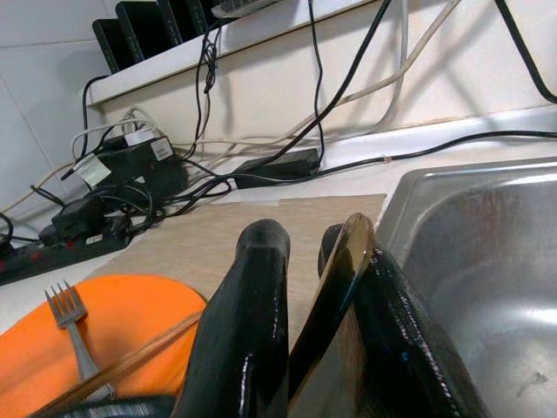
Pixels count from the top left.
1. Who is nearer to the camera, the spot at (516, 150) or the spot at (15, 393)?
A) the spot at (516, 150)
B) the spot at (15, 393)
B
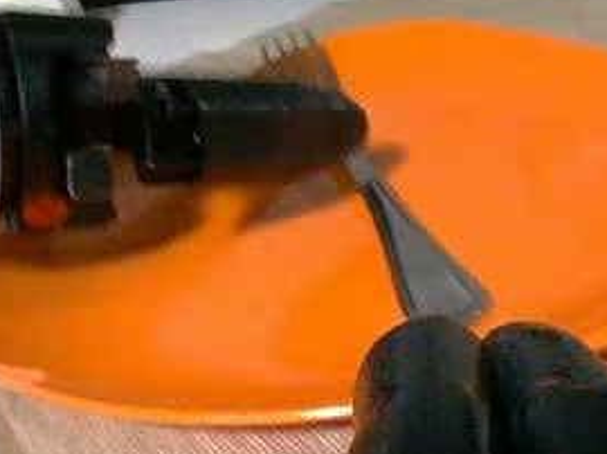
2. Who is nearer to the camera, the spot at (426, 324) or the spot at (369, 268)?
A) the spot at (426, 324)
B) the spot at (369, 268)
A
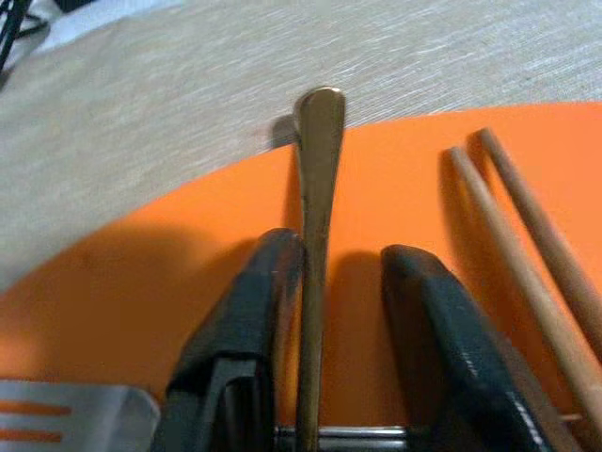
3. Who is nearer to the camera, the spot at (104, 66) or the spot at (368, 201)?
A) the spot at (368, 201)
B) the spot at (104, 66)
A
